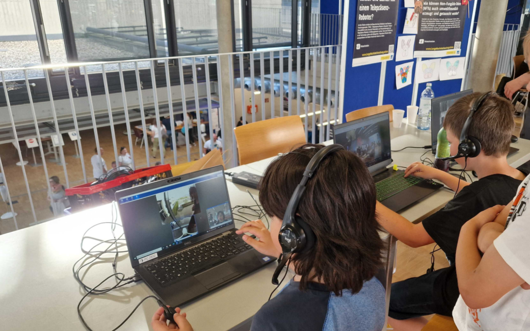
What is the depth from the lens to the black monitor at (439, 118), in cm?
226.2
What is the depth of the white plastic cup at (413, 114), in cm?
304.5
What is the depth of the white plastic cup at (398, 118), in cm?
291.2
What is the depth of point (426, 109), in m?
2.87
